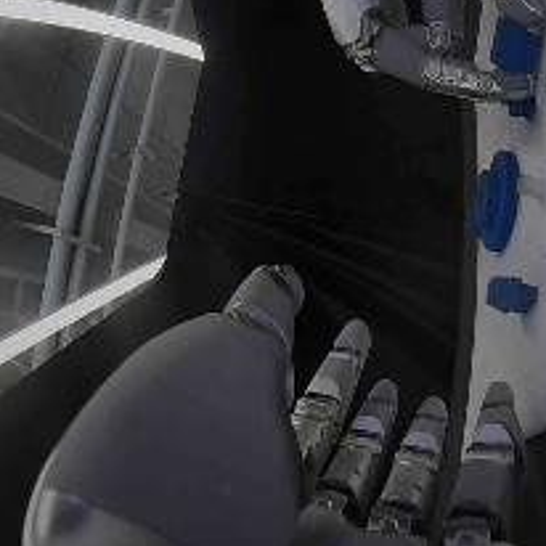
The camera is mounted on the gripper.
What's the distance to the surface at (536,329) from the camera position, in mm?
155
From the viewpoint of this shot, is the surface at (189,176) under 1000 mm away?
No
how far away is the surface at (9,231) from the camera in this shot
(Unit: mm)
1992
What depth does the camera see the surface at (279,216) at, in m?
1.300
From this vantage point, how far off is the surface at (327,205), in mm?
1206
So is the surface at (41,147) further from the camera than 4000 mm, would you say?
No
